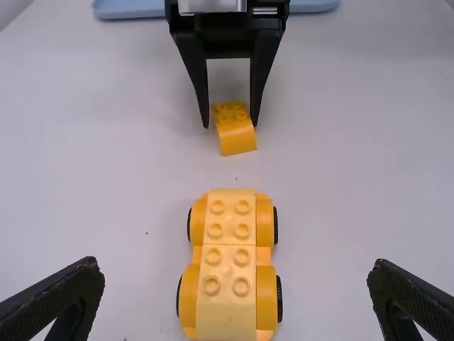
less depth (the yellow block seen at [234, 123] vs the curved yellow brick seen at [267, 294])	the curved yellow brick
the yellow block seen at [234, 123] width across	30 mm
